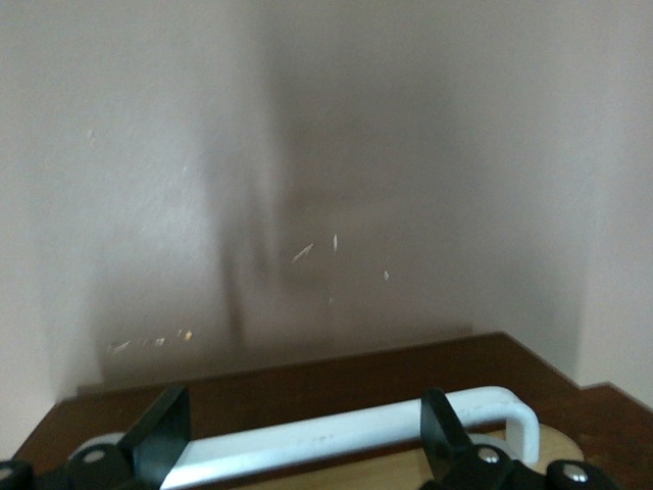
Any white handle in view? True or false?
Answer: True.
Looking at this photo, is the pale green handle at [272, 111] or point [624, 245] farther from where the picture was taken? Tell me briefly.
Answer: No pale green handle in view, so I can't say.
